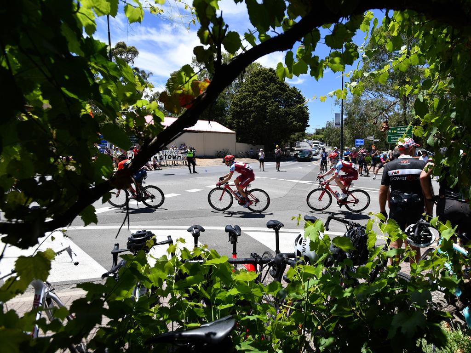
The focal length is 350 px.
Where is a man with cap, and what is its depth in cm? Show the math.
Location: (404, 190)
Edge pixels: (405, 138), (416, 261)
Apparent size = sqrt((416 - 405)^2 + (261 - 138)^2) = 123 px
Physical size: about 167.4 cm
Depth = focal length * physical size / apparent size = 350 * 167.4 / 123 = 476.3 cm
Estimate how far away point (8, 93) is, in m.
1.630
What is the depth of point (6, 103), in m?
1.629
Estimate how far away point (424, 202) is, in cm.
461.0
